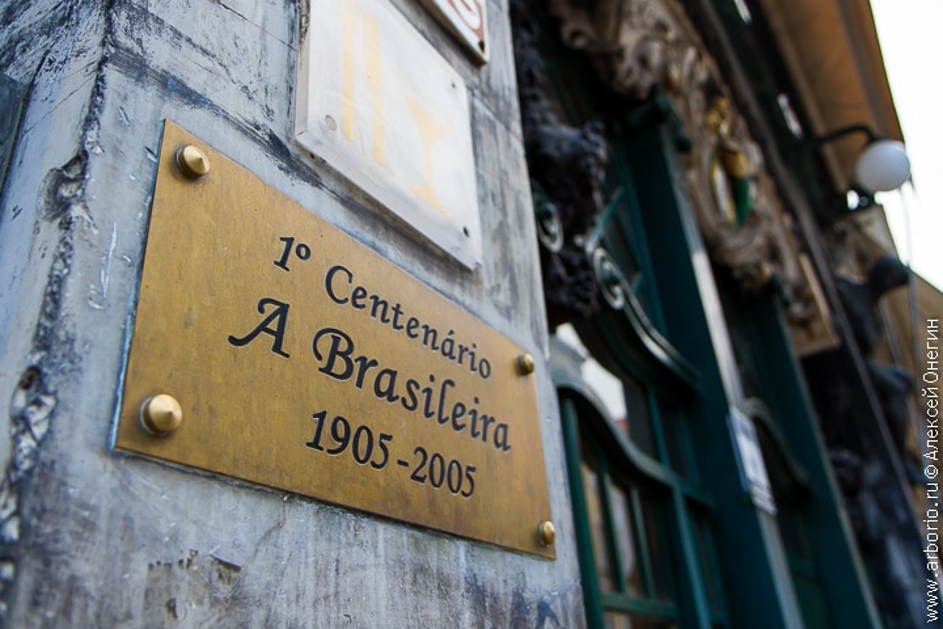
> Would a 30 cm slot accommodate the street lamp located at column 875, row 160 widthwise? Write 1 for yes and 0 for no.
1
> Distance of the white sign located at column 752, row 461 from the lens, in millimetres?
3190 mm
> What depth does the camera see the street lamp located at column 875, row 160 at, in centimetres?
479.1 cm
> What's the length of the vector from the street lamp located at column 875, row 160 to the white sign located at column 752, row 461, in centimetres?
206.8 cm
